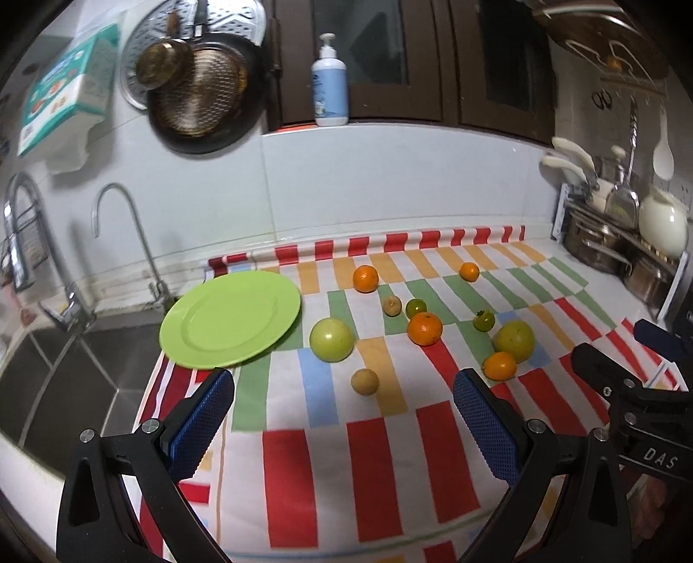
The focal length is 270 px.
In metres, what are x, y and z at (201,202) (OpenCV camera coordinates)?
(-0.265, -0.173, 0.425)

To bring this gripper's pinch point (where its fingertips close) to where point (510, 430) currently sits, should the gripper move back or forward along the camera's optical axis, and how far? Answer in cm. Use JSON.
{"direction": "back", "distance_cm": 6.8}

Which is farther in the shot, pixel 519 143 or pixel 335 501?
pixel 519 143

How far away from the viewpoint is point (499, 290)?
15.47 inches

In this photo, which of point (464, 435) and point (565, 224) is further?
point (565, 224)

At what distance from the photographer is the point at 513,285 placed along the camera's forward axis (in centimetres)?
40.1

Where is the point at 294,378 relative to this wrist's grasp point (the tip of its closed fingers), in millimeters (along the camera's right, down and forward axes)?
(-53, 57, 150)

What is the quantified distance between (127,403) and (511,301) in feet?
1.942

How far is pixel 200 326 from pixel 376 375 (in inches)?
10.48

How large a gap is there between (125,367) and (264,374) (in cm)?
26.8

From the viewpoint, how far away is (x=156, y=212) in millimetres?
413

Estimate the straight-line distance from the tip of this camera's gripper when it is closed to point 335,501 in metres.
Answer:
0.138

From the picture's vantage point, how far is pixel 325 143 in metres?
0.408

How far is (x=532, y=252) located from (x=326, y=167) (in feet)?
1.583

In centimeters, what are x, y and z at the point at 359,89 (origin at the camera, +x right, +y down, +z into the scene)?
(3.1, -40.5, 41.2)

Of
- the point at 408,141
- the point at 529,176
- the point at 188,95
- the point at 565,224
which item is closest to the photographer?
the point at 188,95

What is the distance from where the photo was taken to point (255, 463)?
196mm

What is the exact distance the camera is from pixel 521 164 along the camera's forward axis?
0.466m

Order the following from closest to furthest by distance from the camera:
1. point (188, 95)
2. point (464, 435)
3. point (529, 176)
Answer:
point (464, 435) → point (188, 95) → point (529, 176)

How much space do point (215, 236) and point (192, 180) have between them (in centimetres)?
12.0

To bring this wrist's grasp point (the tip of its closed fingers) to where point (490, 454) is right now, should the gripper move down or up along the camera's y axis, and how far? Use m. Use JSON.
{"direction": "down", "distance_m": 0.019}

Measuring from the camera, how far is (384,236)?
496 millimetres

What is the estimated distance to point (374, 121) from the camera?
1.478 ft

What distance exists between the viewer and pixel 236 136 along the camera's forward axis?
362 millimetres

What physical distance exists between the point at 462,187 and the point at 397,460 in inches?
20.20

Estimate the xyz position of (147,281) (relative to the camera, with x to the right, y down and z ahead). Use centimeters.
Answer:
(-43.1, -2.8, 46.8)
